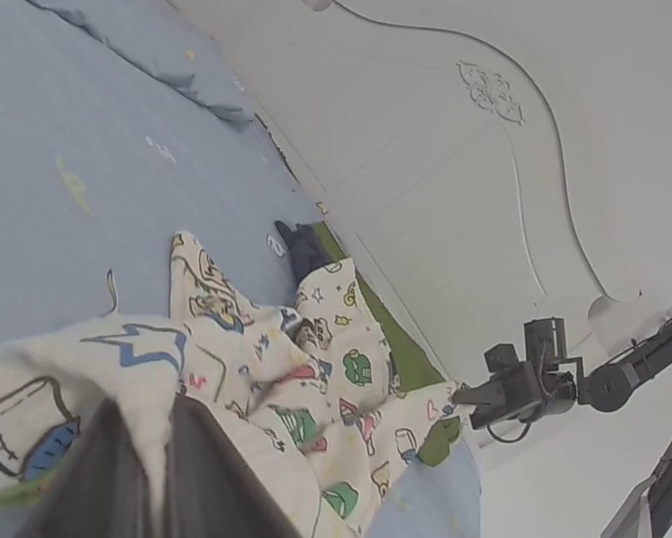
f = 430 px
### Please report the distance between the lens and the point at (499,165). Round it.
I'd estimate 1.08m.

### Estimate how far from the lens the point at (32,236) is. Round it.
Looks like 0.20m.

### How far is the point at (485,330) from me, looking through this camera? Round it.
It's about 1.07m away.

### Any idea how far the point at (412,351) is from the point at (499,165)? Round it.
Around 0.60m, point to point.

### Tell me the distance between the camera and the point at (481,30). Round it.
Its depth is about 1.11m.

